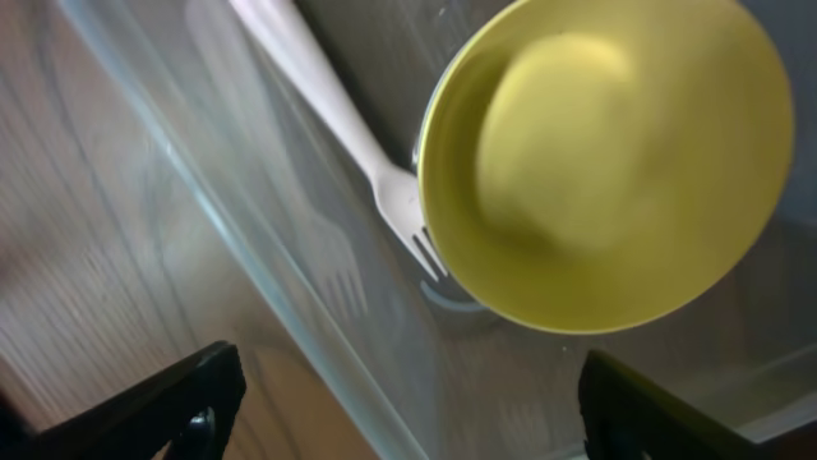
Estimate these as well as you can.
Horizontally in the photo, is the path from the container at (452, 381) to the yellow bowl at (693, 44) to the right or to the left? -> right
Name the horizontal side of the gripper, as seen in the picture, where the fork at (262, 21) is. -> left
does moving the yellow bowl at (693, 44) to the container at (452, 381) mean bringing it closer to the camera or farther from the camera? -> farther
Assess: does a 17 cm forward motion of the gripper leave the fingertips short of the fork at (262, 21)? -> no
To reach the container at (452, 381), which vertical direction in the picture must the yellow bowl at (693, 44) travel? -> down
